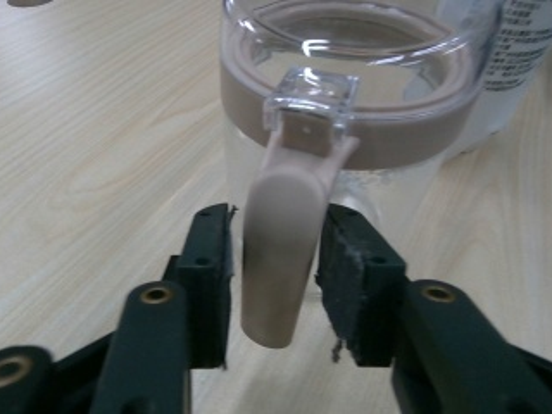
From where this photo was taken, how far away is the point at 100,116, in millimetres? 242 mm
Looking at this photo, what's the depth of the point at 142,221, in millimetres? 186 mm
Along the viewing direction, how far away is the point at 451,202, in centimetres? 21 cm
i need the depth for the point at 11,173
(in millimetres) 203 mm
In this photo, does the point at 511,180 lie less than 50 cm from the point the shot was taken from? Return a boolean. true
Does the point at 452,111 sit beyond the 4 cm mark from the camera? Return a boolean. true
